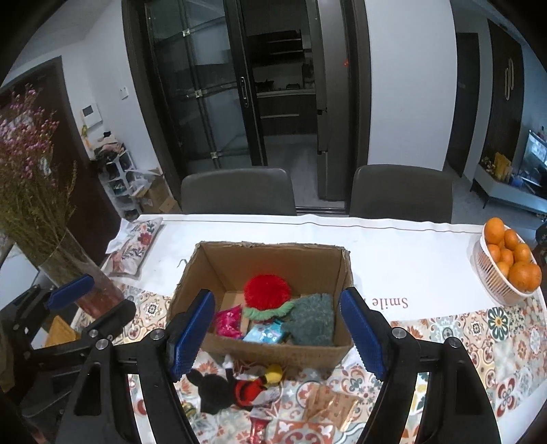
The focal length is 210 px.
What depth does the camera see the spot at x=412, y=143 at?
about 104.7 centimeters
Who's closer to the camera, the spot at x=140, y=251 or the spot at x=162, y=161?
the spot at x=140, y=251
Tell me the distance from the viewpoint to the spot at x=447, y=144.
about 95.8 centimeters
Which has the larger distance to the camera, the spot at x=339, y=408 or the spot at x=341, y=78?
the spot at x=341, y=78
What's the distance to the spot at x=422, y=274 from the camera position?
about 39.3 centimeters
